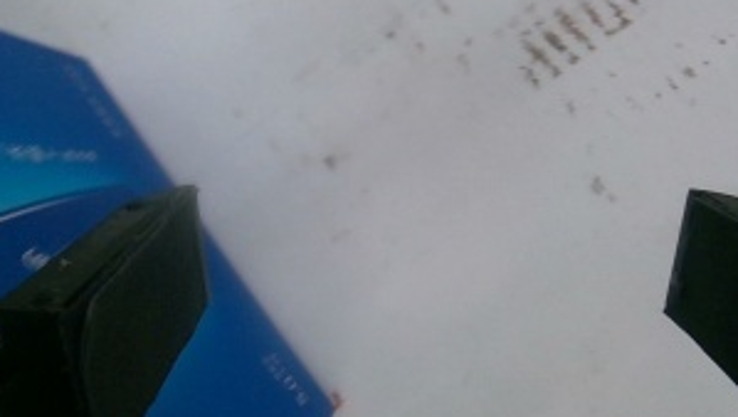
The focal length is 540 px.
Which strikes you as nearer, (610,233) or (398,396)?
(610,233)

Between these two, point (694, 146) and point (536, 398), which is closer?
point (694, 146)

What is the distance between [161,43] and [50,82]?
67mm

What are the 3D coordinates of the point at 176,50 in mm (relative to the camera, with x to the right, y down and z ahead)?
(-108, -89, 300)

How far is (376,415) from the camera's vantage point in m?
0.309

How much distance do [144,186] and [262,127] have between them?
0.227ft

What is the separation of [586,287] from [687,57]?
0.132 meters

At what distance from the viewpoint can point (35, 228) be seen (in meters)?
0.184

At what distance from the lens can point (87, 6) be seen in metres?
0.303

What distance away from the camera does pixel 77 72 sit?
285 mm

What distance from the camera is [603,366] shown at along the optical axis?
0.962ft

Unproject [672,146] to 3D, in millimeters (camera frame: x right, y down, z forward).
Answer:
(161, -33, 278)

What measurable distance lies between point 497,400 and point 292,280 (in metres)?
0.133

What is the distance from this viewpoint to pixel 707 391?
0.948ft

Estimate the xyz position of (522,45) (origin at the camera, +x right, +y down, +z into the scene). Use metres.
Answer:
(0.082, -0.087, 0.281)

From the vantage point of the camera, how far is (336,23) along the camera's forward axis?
29.0cm

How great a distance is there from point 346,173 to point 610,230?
146 mm

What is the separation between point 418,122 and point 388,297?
3.88 inches

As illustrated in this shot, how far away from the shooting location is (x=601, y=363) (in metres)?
0.293

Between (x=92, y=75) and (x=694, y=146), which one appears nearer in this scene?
(x=694, y=146)

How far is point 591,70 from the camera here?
27.8 cm
